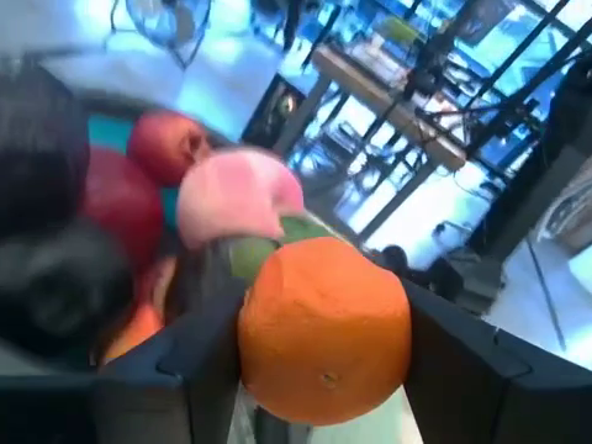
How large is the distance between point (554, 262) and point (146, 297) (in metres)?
4.543

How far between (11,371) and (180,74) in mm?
2854

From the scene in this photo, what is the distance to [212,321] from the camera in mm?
77

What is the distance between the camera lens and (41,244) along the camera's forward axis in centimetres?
13.8

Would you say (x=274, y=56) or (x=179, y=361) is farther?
(x=274, y=56)

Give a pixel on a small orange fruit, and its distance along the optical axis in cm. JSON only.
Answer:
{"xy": [323, 327], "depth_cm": 8.0}

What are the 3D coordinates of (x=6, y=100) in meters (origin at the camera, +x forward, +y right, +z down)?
(0.132, -0.098, -0.041)

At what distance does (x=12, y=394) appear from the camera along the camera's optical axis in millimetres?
33

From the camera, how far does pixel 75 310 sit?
0.137 metres

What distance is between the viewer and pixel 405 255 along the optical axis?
652 mm

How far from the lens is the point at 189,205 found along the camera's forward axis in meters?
0.198

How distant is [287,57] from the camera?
3.910 metres

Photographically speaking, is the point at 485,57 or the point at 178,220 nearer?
the point at 178,220

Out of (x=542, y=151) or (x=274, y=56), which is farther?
(x=274, y=56)

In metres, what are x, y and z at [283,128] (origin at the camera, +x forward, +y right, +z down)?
(2.281, -0.076, -0.529)

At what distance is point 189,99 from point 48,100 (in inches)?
99.68

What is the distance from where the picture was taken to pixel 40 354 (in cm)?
12.7

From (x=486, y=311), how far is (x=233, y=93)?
8.906ft
